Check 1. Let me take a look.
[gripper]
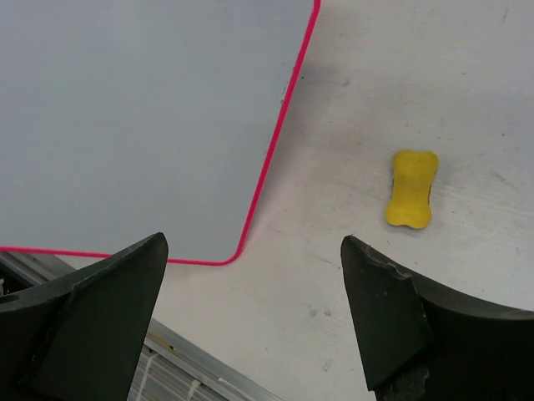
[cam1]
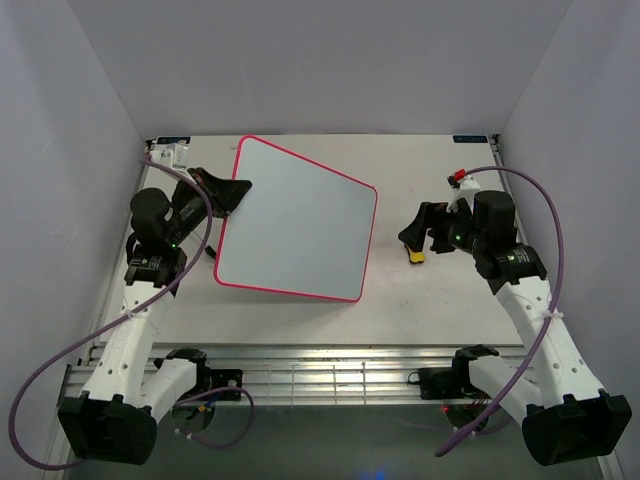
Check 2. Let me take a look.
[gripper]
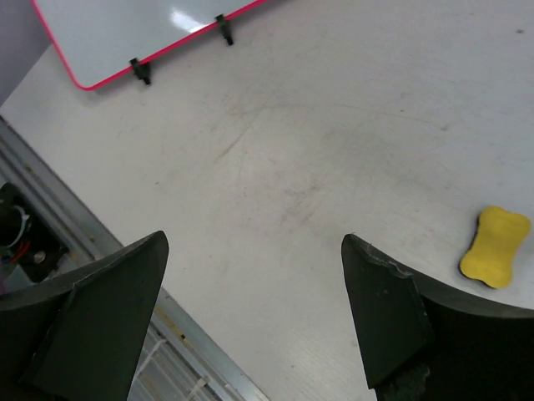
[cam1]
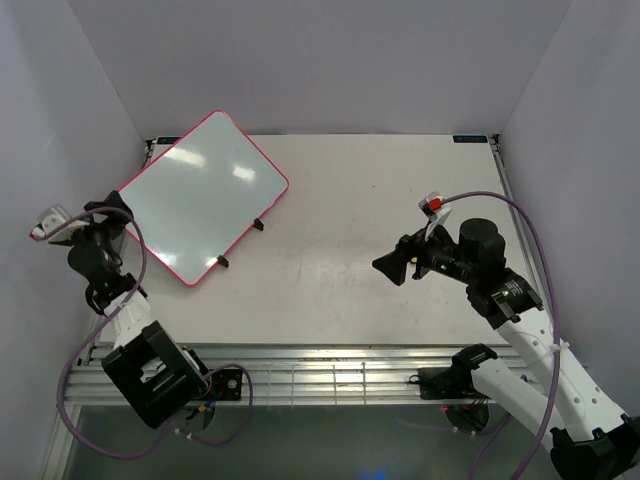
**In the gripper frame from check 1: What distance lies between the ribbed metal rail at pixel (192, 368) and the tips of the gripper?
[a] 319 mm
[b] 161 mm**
a

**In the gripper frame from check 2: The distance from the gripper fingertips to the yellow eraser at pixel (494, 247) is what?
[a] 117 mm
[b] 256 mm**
b

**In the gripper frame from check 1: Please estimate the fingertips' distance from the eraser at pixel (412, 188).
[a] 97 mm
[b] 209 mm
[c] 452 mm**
b

